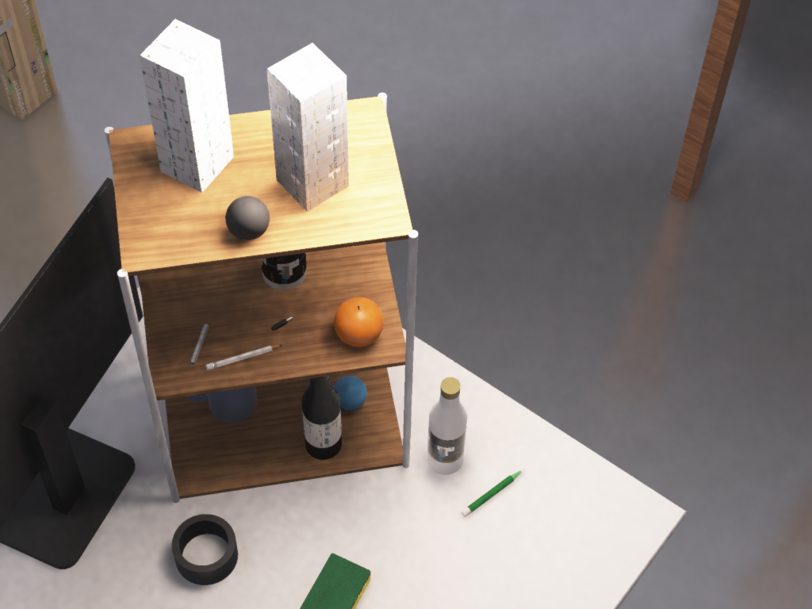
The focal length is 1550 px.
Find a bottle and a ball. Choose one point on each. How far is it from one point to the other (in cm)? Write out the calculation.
Bottle: at (322, 419), depth ≈ 240.6 cm
Ball: at (247, 218), depth ≈ 194.8 cm
Difference across the image ≈ 29.5 cm
Depth difference = 240.6 - 194.8 = 45.8 cm
Distance = √(difference across the image² + depth difference²) = √(29.5² + 45.8²) = 54.5 cm
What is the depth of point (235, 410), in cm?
252.2
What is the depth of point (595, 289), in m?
3.721
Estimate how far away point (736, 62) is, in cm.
414.2
